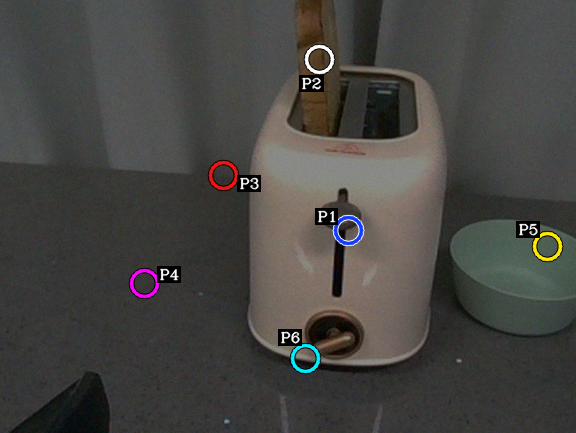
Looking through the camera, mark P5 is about 0.56 m away.
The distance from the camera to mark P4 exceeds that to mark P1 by 0.17 m.
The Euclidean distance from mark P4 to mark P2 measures 0.25 m.
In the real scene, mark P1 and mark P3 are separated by 0.41 m, point to point.
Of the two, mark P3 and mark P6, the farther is mark P3.
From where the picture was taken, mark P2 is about 0.42 m away.
